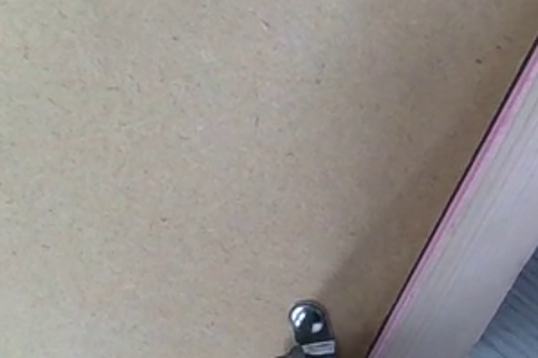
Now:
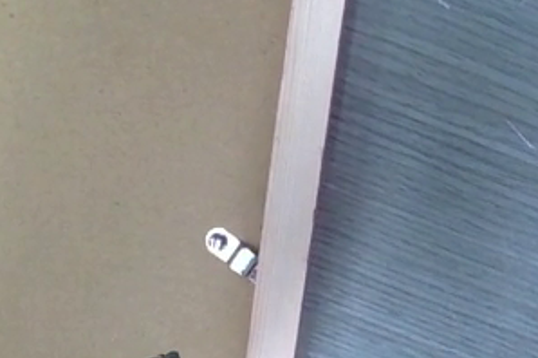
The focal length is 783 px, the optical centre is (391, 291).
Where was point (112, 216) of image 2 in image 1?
[156, 237]
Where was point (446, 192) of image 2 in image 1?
out of view
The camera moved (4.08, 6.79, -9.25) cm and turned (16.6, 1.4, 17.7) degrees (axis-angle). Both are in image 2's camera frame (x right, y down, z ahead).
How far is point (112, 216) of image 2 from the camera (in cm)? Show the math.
Same point in image 1: (156, 237)
Lens distortion: small
Without the rotation = (156, 237) rotated by (-16.6, -1.4, -17.7) degrees = (157, 545)
Disparity in y = 545 - 216 = 329 px
Pixels from centre = 545 - 291 = 254 px
Depth = (focal length × move down - pixels from centre × move ahead) / disparity = (783 × 6.79 - 254 × (-9.25)) / 329 = (5316.57 - (-2349.5)) / 329 = 7666.07 / 329 = 23.3 cm
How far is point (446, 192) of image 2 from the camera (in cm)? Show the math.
Same point in image 1: out of view, so can't triangulate
Estimated depth ≈ 24.3 cm
